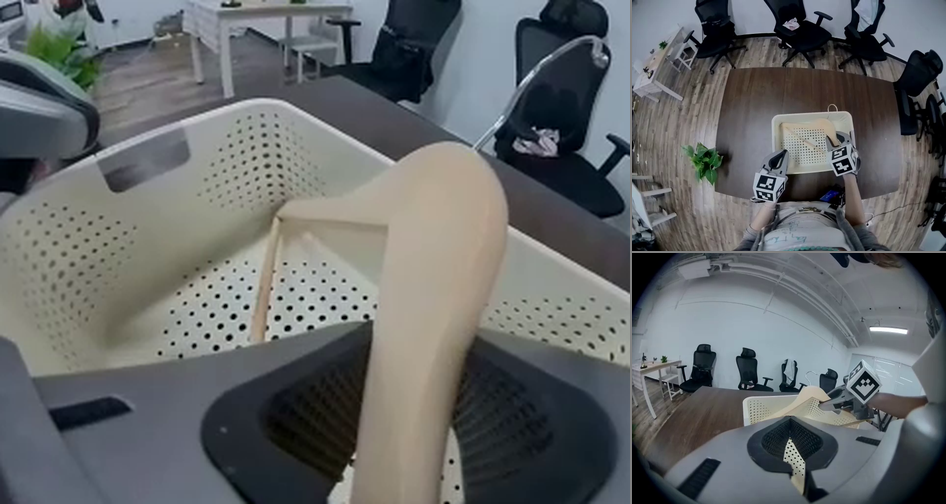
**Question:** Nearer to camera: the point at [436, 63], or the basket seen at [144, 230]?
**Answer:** basket seen at [144, 230]

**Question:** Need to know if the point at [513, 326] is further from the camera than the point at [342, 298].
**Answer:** No

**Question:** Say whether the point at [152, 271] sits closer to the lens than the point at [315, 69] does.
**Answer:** Yes

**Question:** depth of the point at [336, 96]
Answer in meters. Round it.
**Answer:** 0.61

